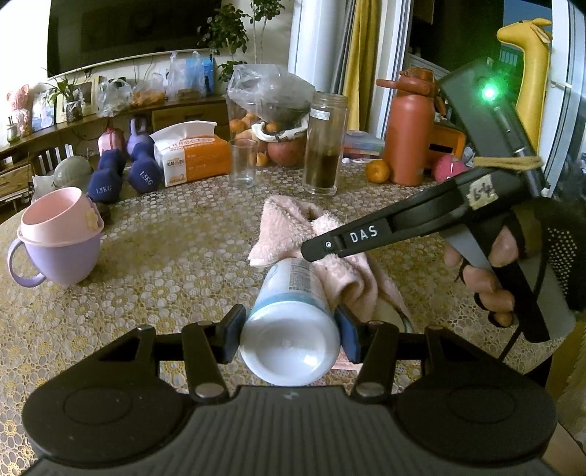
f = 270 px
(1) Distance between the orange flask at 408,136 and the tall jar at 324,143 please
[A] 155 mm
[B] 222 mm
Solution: B
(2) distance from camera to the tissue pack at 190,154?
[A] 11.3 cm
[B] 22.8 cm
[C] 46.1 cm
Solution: C
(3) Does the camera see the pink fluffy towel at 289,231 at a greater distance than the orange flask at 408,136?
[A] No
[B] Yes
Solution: A
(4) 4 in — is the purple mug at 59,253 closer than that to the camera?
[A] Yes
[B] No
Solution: B
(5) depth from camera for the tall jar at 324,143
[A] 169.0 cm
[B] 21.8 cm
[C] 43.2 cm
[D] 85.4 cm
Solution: C
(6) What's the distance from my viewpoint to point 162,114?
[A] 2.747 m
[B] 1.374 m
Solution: B
